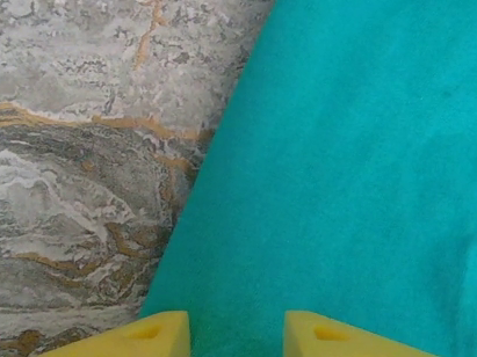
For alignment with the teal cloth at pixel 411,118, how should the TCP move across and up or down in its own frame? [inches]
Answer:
right: 1.6 inches, up: 1.4 inches
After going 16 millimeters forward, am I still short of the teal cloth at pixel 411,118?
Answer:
yes
